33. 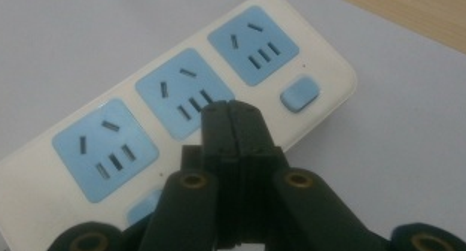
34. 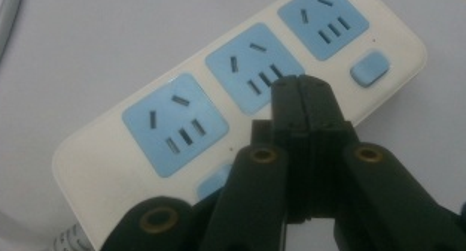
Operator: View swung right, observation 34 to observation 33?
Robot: yes
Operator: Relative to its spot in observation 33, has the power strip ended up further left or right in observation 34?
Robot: right
